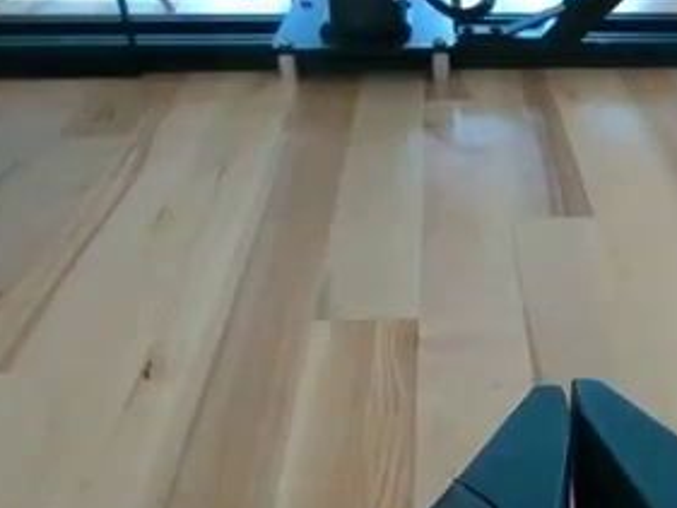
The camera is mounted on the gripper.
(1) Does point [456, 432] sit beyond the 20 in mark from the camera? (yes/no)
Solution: No.
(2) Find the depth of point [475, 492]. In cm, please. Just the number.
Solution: 7.0
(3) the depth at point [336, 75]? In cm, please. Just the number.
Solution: 56.3
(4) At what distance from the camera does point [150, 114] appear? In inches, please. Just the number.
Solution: 20.6
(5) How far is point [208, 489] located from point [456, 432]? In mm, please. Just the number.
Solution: 83
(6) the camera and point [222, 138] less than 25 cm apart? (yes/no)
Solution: No.
